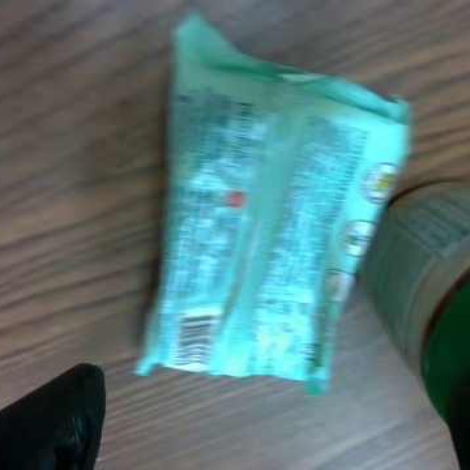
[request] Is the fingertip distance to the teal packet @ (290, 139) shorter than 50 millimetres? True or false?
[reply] false
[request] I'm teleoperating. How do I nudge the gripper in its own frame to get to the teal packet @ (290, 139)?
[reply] 3 millimetres right; 45 millimetres up; 51 millimetres forward
